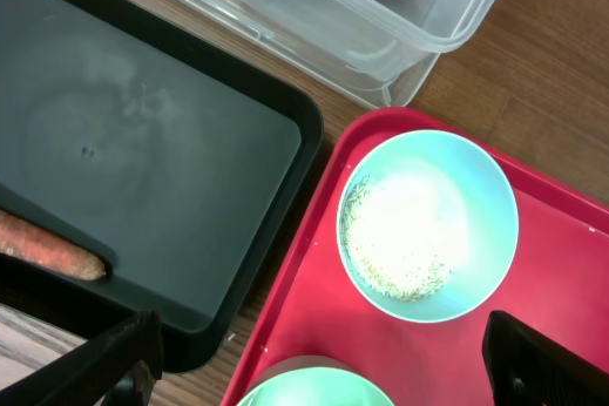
<question>From the viewpoint of someone looking out from the camera, is the light blue bowl at (433, 154) on their left or right?</question>
<answer>right</answer>
<question>Assuming grippers parked at each side edge of the image and the closer one picks things up, will the right gripper pick up the black tray at (143, 149)?</question>
<answer>no</answer>
<question>If you cut the photo in half but wanted to keep the part of the red tray at (600, 286), which half would you keep, right or left?</question>
<answer>right</answer>
